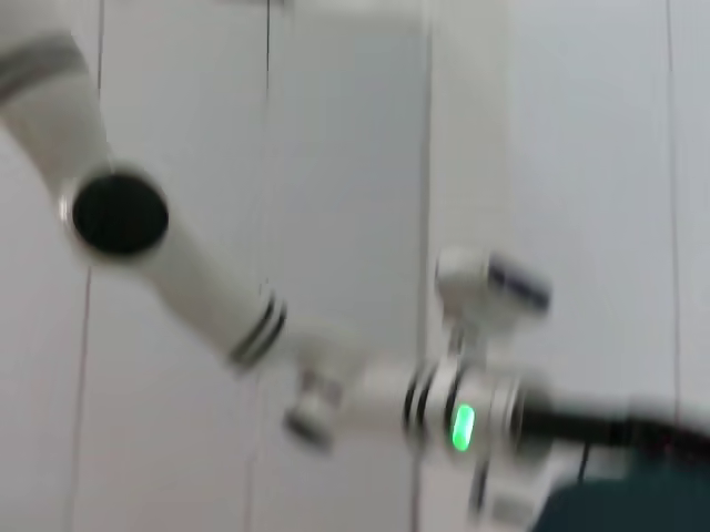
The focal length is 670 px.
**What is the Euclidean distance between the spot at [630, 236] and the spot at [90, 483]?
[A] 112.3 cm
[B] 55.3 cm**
A

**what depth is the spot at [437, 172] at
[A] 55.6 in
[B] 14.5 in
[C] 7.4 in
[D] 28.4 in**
A

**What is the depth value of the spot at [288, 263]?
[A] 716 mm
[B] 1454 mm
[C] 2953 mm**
B

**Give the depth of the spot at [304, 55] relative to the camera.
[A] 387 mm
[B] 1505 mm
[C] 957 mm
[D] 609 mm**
B

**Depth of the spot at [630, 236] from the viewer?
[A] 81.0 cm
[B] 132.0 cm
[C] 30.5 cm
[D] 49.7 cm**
A

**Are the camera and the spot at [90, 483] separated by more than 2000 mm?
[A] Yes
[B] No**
B

